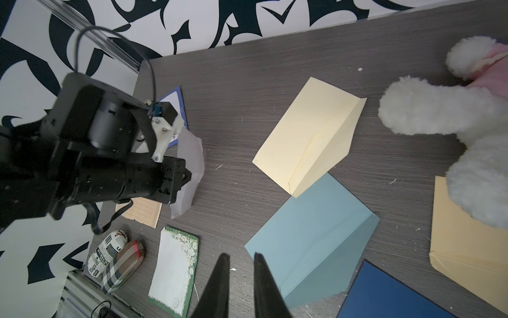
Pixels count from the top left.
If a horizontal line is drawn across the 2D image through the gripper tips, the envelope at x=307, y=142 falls above it.
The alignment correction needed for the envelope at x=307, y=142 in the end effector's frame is 126 mm to the right and 44 mm down.
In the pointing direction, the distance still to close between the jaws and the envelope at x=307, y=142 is 277 mm.
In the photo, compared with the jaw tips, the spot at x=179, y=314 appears lower.
